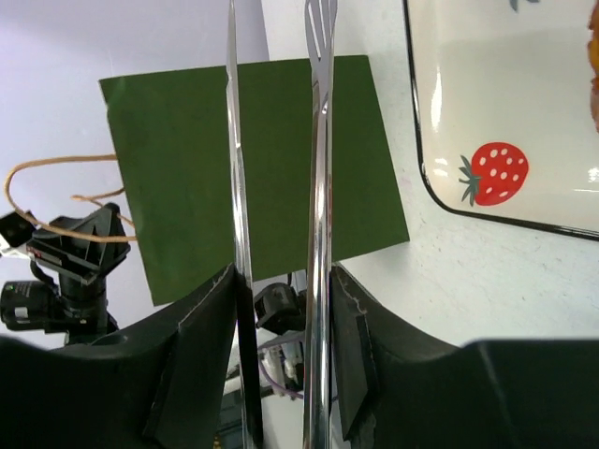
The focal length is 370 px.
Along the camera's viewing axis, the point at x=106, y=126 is 77.0 centimetres out.
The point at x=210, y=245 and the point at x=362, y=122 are 20.6 centimetres apart.
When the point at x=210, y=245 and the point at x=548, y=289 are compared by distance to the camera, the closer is the point at x=548, y=289.
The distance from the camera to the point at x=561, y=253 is 22.8 centimetres.
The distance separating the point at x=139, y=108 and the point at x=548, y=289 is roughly 35.4 centimetres.
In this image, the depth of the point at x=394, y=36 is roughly 34.4 centimetres.
